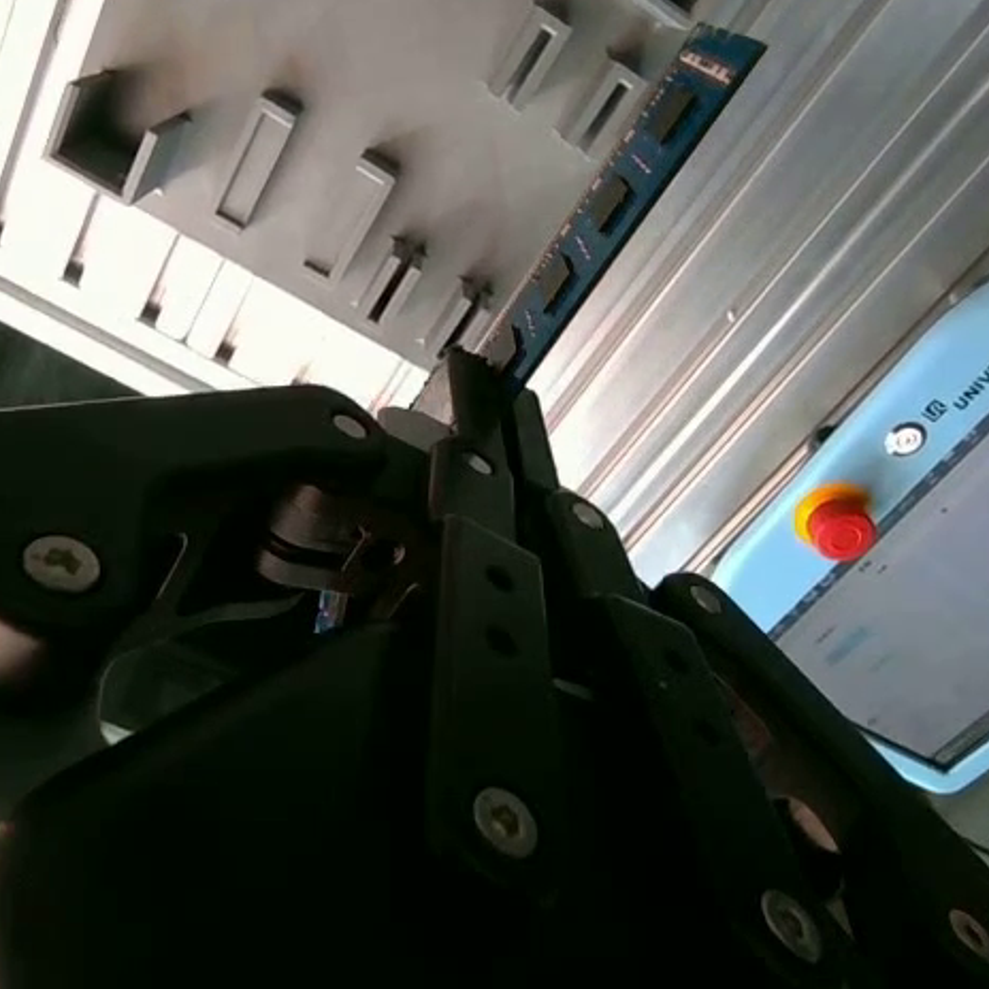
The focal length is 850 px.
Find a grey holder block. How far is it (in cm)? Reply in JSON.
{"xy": [544, 33], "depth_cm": 32.0}
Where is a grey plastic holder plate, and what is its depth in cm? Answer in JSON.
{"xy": [403, 148], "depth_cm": 36.0}
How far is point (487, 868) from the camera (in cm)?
6.3
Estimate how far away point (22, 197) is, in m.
0.385
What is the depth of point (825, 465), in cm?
40.1
